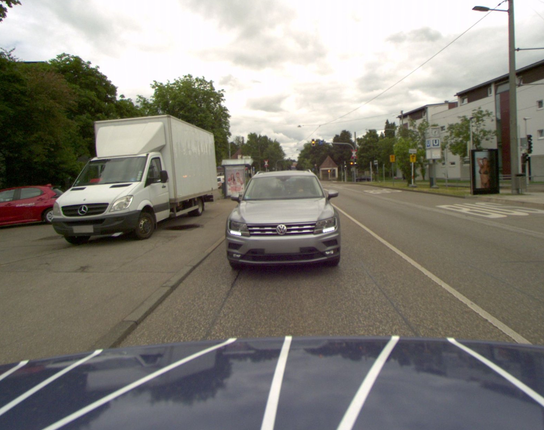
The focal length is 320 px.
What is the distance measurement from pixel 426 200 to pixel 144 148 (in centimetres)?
1423

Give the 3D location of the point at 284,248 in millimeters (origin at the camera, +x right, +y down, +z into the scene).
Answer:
(182, 445, 4478)

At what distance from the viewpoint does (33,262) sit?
716 centimetres

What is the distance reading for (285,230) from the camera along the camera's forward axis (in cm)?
456

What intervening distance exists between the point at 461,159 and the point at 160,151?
40.7 meters

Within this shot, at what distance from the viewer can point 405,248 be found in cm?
685

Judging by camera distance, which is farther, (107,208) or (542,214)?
(542,214)

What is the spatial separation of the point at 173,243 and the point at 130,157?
8.54 feet

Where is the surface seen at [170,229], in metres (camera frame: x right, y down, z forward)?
(-3.27, 0.43, 10.59)

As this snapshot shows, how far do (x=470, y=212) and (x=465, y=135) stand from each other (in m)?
26.7

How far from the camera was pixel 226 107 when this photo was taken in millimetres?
48989

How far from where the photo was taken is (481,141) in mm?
31670

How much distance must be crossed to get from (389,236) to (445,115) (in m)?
41.2

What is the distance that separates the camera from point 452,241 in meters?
7.40

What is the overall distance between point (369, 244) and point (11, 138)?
1593 centimetres

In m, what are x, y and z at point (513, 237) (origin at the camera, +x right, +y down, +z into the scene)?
(5.98, 0.54, 7.62)

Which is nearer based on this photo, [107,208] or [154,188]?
[107,208]

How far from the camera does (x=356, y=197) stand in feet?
68.7

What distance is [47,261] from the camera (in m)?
6.85

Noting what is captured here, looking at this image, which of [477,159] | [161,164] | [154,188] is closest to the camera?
[154,188]

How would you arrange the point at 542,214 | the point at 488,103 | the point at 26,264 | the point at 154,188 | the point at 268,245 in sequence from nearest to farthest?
the point at 268,245 < the point at 26,264 < the point at 154,188 < the point at 542,214 < the point at 488,103

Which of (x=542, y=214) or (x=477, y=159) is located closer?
(x=542, y=214)

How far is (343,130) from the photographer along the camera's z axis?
75.4 metres
